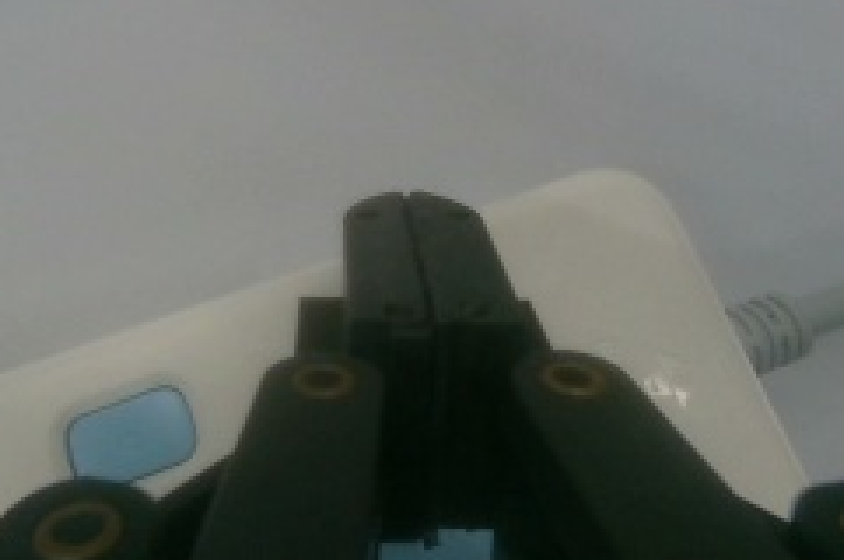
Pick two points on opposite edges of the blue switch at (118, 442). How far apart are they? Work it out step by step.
Real size ≈ 1.9 cm
Edge pixels: (68, 459), (191, 418)
Size in the image = √((191 − 68)² + (459 − 418)²) = 130 px
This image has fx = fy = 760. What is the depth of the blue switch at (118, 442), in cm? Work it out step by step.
Depth = focal length × real size / size in the image = 760 × 1.9 / 130 = 11.1 cm
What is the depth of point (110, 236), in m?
0.15
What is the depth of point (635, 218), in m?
0.13
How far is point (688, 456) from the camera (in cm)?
6.1
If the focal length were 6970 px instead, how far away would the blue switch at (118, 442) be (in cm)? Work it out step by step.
Depth = focal length × real size / size in the image = 6970 × 1.9 / 130 = 101.9 cm
